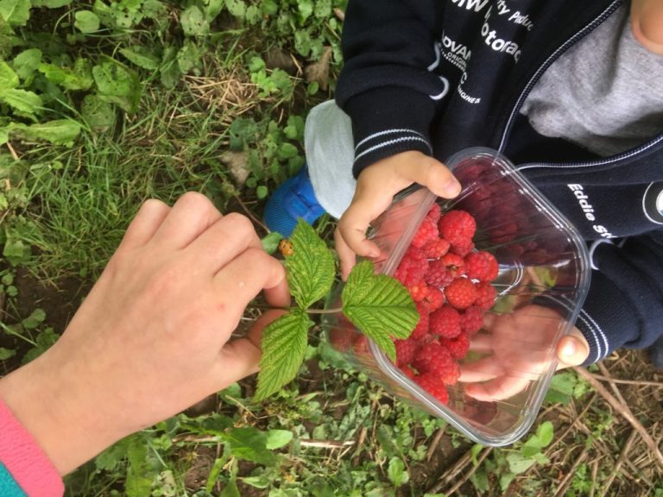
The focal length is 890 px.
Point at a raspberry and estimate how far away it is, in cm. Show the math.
Pixel: (437, 363)
Edges: (419, 351), (457, 377)
Size in the image = √((457 - 419)² + (377 - 351)²) = 46 px
Real size ≈ 2.6 cm
Depth = focal length × real size / size in the image = 890 × 2.6 / 46 = 50.3 cm
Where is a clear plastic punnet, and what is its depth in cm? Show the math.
Pixel: (514, 311)
Edges: (470, 437), (504, 158)
Size in the image = √((504 - 470)² + (437 - 158)²) = 281 px
Real size ≈ 16.6 cm
Depth = focal length × real size / size in the image = 890 × 16.6 / 281 = 52.6 cm
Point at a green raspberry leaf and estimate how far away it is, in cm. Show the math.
Pixel: (379, 306)
Edges: (352, 268), (402, 338)
Size in the image = √((402 - 352)² + (338 - 268)²) = 86 px
Real size ≈ 4.4 cm
Depth = focal length × real size / size in the image = 890 × 4.4 / 86 = 45.5 cm
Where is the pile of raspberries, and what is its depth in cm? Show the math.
Pixel: (444, 298)
Edges: (433, 395), (454, 210)
Size in the image = √((454 - 433)² + (395 - 210)²) = 186 px
Real size ≈ 10.6 cm
Depth = focal length × real size / size in the image = 890 × 10.6 / 186 = 50.7 cm
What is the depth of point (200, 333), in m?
0.414
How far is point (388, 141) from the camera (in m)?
0.516
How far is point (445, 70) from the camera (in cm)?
55.2
